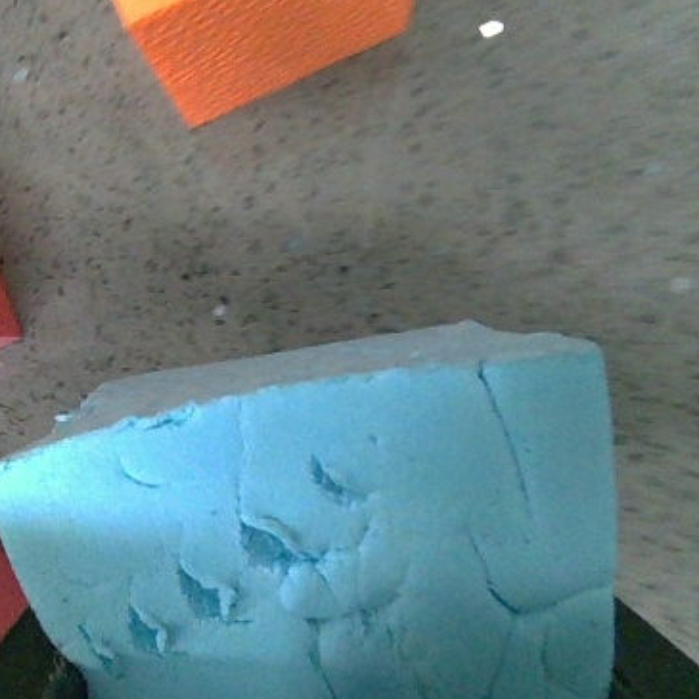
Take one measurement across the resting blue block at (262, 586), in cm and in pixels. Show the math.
Physical size ≈ 5.6 cm
Edges: (23, 586), (611, 586)
Size in the image = 611 − 23 = 588 px
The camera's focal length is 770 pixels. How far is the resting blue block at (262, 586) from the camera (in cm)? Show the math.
Distance = focal length × physical size ÷ size in the image = 770 × 5.6 ÷ 588 = 7.3 cm
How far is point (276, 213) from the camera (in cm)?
19.1
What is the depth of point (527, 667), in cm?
7.1
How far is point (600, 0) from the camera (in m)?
0.182
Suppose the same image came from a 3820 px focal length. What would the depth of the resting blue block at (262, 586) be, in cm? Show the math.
Distance = focal length × physical size ÷ size in the image = 3820 × 5.6 ÷ 588 = 36.4 cm
